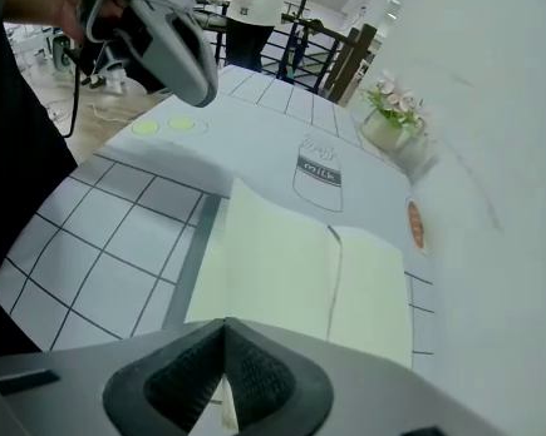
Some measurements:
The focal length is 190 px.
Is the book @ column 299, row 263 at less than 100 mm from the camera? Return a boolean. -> False
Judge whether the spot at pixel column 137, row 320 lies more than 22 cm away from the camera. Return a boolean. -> False
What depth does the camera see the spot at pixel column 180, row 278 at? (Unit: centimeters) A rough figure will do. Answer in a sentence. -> The camera sees the spot at pixel column 180, row 278 at a depth of 16 cm.
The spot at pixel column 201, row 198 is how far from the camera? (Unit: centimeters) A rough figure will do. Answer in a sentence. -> The z-distance from the camera to the spot at pixel column 201, row 198 is 22 cm.
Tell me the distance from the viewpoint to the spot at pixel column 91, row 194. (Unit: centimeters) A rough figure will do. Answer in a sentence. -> In camera coordinates, the spot at pixel column 91, row 194 has a depth of 17 cm.
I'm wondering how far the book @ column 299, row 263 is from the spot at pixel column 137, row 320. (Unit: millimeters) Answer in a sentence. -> The straight-line distance between the spot at pixel column 137, row 320 and the book @ column 299, row 263 is 182 mm.
